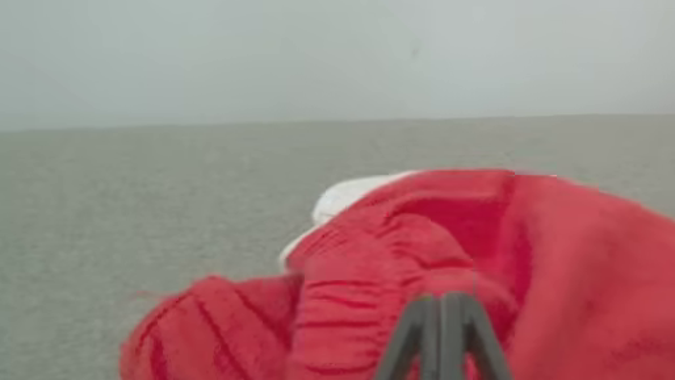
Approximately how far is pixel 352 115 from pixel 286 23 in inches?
3.94

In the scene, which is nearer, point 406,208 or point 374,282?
point 374,282

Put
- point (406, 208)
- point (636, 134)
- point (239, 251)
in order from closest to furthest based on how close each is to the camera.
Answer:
point (406, 208) → point (239, 251) → point (636, 134)

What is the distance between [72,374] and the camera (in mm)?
228

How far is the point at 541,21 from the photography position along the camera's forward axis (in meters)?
0.61

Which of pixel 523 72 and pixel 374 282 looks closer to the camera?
pixel 374 282

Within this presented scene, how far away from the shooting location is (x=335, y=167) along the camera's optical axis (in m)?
0.37

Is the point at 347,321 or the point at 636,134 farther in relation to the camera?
the point at 636,134

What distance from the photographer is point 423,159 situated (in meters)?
0.38

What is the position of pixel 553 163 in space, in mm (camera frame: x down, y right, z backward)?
(-17, 133, -388)

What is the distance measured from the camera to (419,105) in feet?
2.05

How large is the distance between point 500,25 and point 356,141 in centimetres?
27.4

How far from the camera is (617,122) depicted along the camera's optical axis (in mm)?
463

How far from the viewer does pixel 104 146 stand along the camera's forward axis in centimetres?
38.5

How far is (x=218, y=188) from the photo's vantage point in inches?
13.44

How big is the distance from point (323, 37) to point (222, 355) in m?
0.45

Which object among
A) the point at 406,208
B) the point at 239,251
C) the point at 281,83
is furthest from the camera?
the point at 281,83

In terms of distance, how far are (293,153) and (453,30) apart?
0.28 metres

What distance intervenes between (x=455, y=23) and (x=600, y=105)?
19.3 cm

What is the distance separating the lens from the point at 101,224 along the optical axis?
1.009 ft

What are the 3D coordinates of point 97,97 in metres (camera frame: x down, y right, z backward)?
(-0.072, -0.192, -0.568)

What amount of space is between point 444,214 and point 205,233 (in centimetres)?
15.8

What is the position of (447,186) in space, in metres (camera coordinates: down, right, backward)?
(-0.001, 0.031, -0.180)
